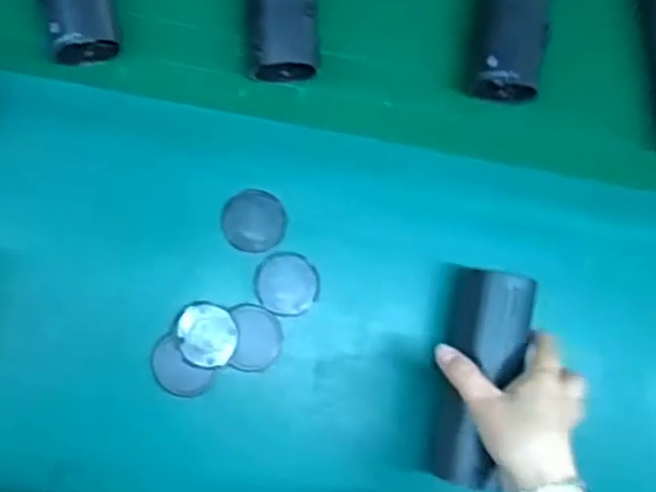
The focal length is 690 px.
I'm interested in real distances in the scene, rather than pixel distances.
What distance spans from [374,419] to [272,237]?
6.59 inches

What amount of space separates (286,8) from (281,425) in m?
0.335

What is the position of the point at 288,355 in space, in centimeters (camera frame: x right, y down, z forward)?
(-3.3, 8.6, 54.4)

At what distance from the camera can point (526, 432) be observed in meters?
0.467

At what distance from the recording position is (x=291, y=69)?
1.786ft

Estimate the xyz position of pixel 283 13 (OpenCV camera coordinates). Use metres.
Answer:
(-0.037, -0.182, 0.542)

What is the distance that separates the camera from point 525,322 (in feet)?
1.801

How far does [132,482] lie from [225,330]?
15.6 centimetres

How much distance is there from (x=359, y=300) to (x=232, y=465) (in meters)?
0.173

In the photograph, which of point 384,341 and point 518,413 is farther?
point 384,341

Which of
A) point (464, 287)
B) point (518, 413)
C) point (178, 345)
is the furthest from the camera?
point (464, 287)

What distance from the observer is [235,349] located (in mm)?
532

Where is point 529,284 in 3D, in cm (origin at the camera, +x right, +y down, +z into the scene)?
(15.1, 3.0, 56.0)

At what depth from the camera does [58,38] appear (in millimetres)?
482

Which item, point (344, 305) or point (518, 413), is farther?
point (344, 305)

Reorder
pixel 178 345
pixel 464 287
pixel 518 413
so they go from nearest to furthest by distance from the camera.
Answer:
pixel 518 413, pixel 178 345, pixel 464 287

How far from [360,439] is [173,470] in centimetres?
15.7

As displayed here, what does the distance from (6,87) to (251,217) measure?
8.53 inches

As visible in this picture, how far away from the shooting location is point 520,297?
543 mm

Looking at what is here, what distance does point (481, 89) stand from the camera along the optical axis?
0.618 metres

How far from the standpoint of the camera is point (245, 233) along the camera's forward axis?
544 mm

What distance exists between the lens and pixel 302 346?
1.797 feet
